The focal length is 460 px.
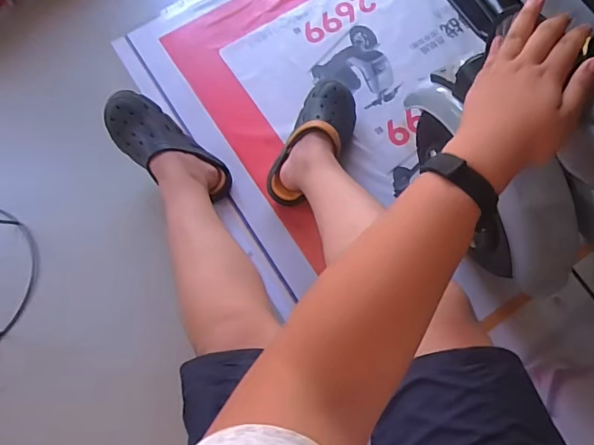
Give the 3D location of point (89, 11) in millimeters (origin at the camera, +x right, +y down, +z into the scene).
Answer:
(-658, -685, 1559)

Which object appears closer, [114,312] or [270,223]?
[270,223]

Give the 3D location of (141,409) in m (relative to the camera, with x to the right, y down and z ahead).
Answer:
(-0.458, 0.564, 1.480)

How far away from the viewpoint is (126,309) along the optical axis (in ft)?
4.61

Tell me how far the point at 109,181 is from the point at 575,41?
1.35 meters

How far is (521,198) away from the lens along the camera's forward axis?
60.0cm

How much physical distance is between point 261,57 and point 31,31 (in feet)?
2.53

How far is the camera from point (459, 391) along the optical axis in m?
0.53

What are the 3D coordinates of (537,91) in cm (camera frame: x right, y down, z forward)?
(20.9, -11.4, 36.7)

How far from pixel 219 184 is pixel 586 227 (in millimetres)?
739

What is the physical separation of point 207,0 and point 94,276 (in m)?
0.84

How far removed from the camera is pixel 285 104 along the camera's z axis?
3.822 ft

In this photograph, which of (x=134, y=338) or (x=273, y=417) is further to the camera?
(x=134, y=338)

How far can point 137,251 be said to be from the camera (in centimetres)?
145.6

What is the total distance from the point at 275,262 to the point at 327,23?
683 mm

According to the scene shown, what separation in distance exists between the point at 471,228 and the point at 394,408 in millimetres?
305

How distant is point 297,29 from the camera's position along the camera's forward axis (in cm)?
124.4

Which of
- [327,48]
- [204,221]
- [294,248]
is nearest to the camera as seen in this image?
[204,221]

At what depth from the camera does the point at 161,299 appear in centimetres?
151.3

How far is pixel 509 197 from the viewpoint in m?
0.60

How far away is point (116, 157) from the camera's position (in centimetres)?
155.4

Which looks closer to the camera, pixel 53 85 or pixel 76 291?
pixel 76 291

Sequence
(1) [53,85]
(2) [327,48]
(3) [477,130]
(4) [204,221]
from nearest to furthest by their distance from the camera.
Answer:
(3) [477,130] → (4) [204,221] → (2) [327,48] → (1) [53,85]
